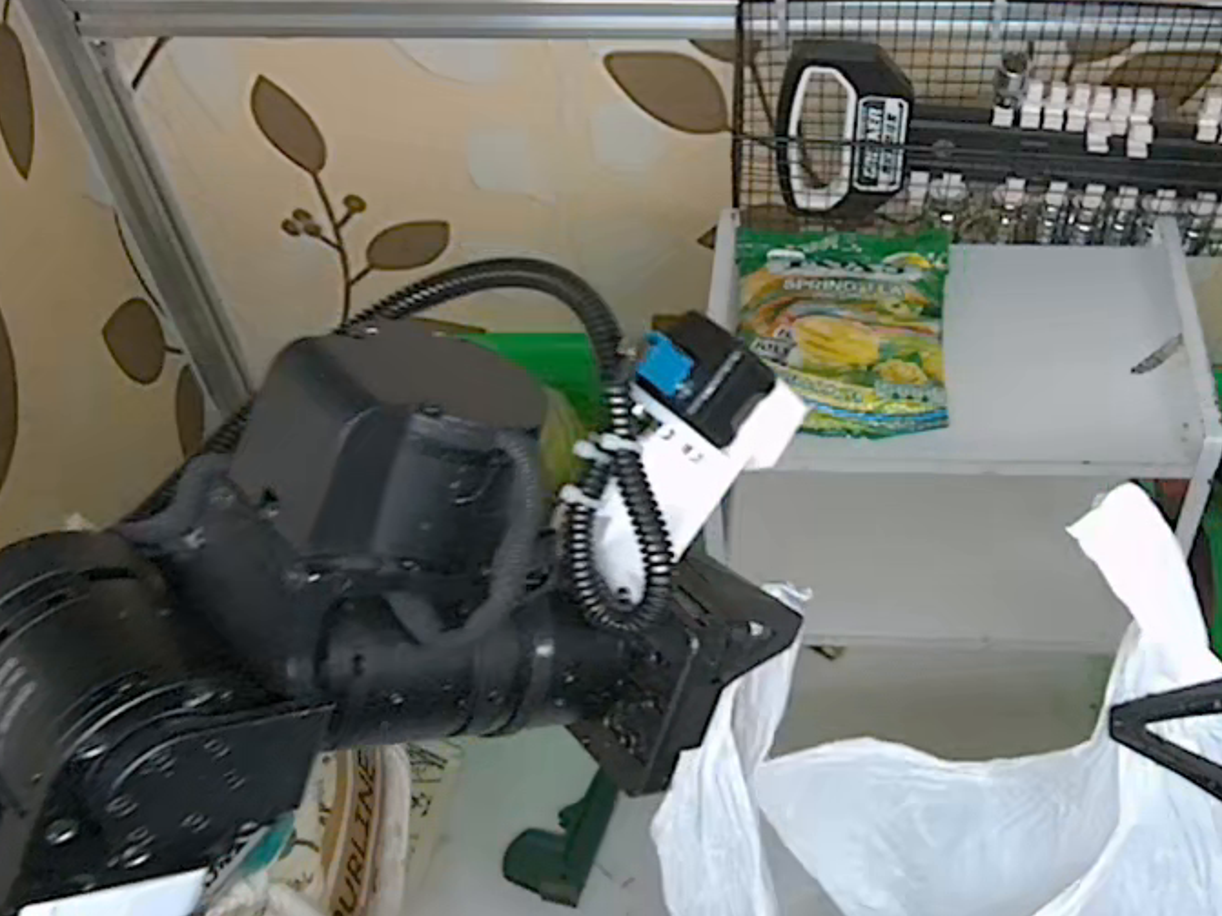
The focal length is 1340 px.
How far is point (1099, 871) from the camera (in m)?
0.574
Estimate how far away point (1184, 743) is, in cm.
55.5
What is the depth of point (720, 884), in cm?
57.7
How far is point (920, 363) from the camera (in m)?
0.778
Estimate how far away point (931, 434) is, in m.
0.760
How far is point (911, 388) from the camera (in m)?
0.762
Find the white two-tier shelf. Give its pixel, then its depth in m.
(1064, 352), 0.815 m
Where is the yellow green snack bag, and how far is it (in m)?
(856, 328), 0.783 m
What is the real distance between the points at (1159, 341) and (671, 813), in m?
0.454
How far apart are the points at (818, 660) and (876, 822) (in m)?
0.413
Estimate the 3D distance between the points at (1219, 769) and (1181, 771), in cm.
1.5
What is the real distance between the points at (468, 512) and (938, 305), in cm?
51.9
